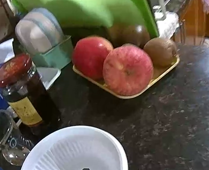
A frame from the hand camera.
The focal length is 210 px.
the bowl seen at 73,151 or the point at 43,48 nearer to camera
The bowl seen at 73,151 is nearer the lens.
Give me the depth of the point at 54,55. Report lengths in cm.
Close to 45.6 cm.
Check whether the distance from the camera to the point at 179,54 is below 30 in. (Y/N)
Y
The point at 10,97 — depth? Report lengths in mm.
277 mm or so.
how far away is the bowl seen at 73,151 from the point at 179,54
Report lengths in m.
Best guess: 0.289 m.
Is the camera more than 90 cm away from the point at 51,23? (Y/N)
N
